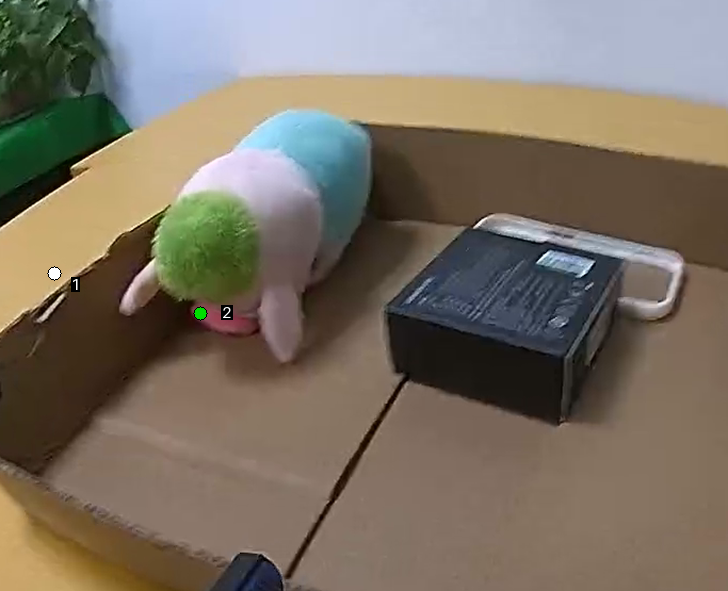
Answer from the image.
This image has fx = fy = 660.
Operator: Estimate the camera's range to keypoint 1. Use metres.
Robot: 0.552
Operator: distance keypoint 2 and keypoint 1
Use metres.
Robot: 0.236
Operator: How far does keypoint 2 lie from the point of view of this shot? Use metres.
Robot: 0.405
